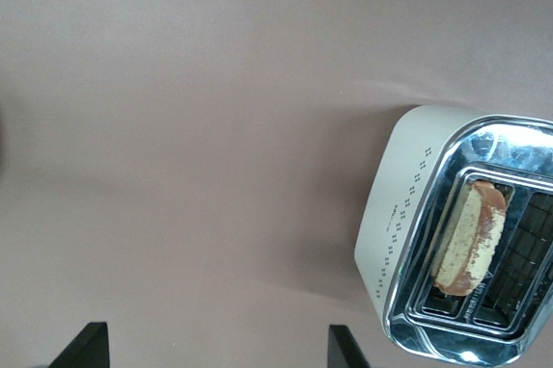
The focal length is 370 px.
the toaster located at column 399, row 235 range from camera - 37.6 centimeters
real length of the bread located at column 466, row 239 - 10.4 centimeters
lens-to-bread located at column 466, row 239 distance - 31.3 centimeters
